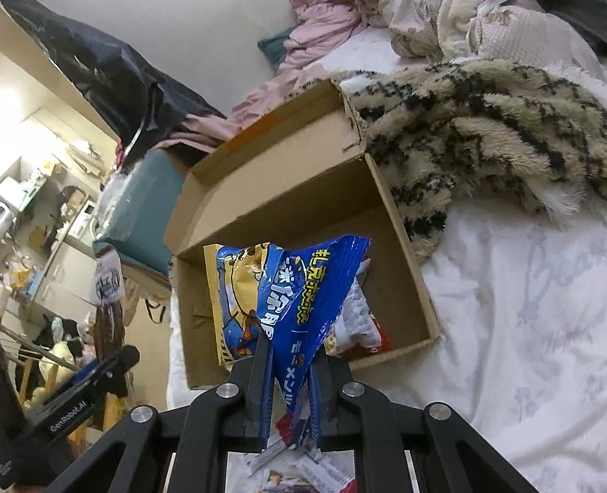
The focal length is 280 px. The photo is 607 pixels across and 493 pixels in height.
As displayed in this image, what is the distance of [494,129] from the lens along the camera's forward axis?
0.222 meters

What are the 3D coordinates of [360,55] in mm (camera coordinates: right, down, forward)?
(212, -693, 837)

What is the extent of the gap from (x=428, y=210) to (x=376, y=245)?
0.077m

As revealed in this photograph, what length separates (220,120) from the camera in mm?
916

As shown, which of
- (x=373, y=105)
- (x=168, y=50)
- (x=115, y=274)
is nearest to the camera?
(x=115, y=274)

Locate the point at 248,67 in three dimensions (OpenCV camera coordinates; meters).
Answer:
(-0.296, -1.013, 1.340)

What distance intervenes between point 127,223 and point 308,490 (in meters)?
0.656

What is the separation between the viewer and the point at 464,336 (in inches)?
9.31

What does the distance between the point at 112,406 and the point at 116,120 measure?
145.9 cm

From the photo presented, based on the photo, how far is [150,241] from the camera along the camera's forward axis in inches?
25.05

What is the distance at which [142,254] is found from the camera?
0.599 m

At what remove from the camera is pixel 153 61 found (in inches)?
47.39

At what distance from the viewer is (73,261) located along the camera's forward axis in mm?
2015

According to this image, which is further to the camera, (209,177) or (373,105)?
(209,177)

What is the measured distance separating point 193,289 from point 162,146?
0.704 metres

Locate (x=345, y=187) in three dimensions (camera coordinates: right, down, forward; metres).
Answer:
(0.045, -0.064, 0.300)

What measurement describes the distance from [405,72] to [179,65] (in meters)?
1.506

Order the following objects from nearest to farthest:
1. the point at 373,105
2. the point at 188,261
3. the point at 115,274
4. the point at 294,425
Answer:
the point at 115,274 → the point at 294,425 → the point at 373,105 → the point at 188,261

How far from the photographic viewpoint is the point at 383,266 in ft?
1.054

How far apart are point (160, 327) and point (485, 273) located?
172.7 cm

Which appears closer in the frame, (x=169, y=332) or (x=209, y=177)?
(x=209, y=177)

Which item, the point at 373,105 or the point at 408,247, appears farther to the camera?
the point at 373,105

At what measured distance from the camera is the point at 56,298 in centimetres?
171.7
